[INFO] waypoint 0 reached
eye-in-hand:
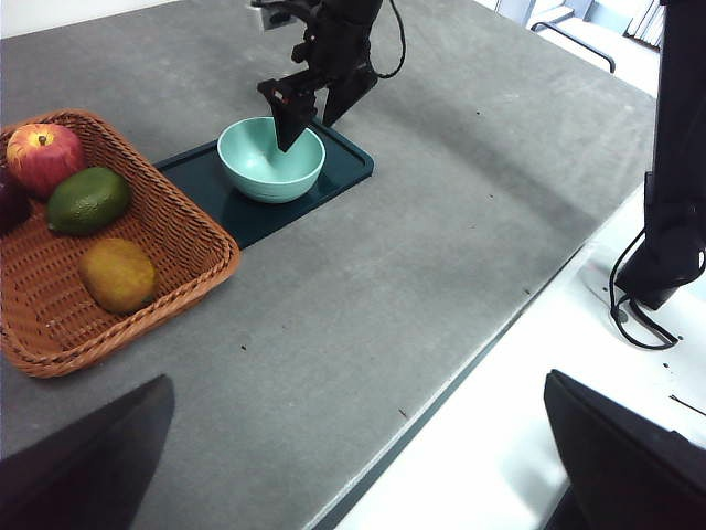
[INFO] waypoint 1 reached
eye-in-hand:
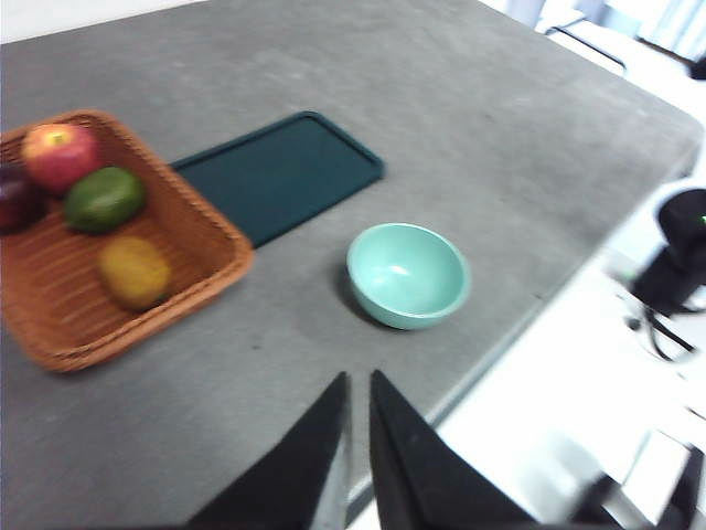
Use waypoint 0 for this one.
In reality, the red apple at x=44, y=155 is 0.07 m wide.
